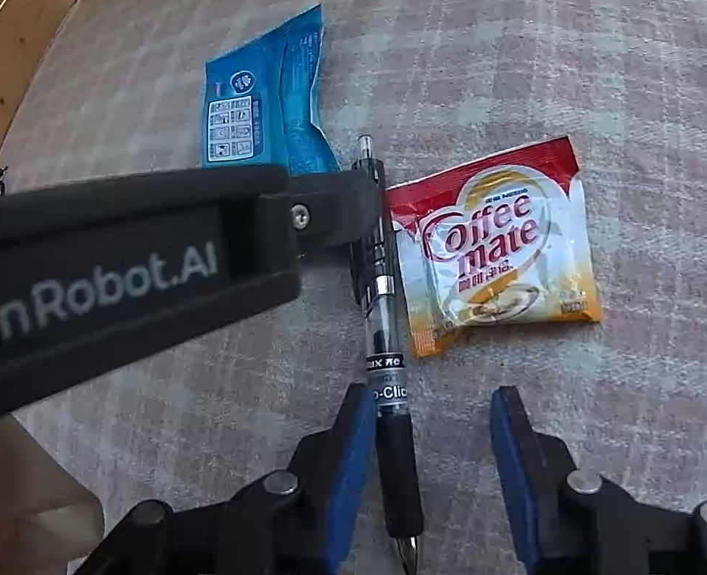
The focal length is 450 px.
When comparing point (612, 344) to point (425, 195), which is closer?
point (612, 344)

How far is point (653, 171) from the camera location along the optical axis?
11.4 cm

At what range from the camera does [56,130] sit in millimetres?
282

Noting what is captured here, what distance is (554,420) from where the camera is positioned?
0.114m

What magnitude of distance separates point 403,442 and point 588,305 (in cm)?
6.3

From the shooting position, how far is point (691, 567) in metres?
0.051

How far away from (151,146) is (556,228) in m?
0.199

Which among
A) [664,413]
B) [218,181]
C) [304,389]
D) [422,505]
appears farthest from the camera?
[304,389]

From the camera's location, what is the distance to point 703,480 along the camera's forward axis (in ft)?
0.299

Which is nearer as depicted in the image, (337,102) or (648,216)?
(648,216)

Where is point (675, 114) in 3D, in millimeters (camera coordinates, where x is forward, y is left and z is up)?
(113, -104, 58)

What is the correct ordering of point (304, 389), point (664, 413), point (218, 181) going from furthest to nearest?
1. point (304, 389)
2. point (664, 413)
3. point (218, 181)

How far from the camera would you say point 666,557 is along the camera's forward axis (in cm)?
5.5

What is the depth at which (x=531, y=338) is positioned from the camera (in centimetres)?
12.1

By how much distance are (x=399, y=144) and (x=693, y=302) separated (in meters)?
0.109

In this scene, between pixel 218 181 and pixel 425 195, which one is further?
pixel 425 195

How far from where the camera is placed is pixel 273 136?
0.159 m

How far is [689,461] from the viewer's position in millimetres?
94

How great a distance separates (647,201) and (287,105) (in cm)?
12.9

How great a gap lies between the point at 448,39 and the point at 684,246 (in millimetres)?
115

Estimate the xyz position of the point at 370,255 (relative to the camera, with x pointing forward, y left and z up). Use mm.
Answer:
(133, -5, 9)

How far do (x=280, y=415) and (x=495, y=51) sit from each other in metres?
0.150

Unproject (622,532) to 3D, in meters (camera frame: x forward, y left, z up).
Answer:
(0.057, -0.042, -0.041)
